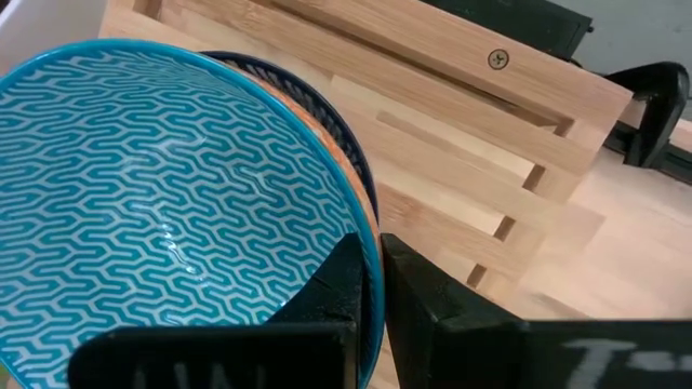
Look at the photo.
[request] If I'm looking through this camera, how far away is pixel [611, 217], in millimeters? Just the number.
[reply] 314
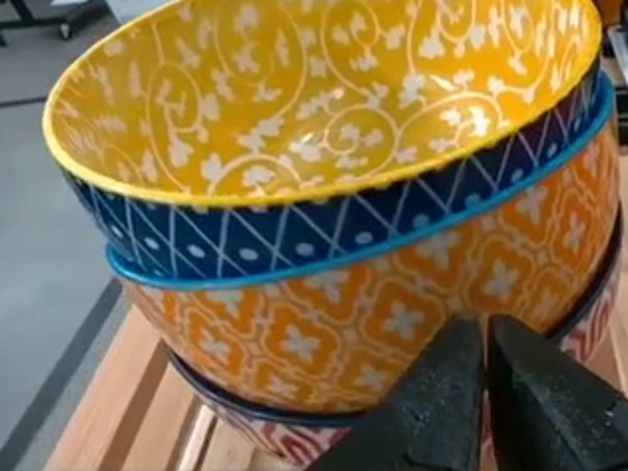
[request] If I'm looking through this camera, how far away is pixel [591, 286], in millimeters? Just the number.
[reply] 133
